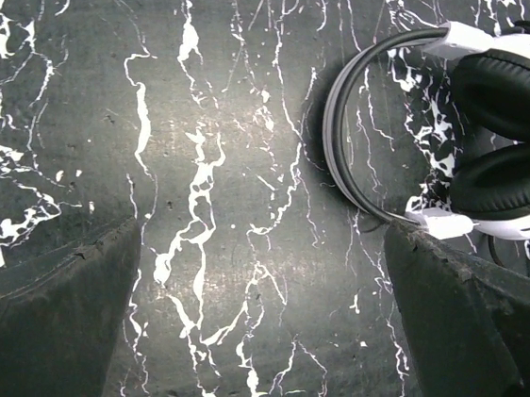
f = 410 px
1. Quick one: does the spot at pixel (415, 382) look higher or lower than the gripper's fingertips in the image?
lower
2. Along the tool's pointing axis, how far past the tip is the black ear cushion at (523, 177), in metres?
roughly 0.102 m
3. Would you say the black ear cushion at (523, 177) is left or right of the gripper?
right
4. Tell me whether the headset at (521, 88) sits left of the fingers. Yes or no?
no
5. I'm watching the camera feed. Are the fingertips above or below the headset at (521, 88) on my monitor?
below
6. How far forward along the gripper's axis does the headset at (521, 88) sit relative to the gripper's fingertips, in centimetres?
roughly 15.5 cm
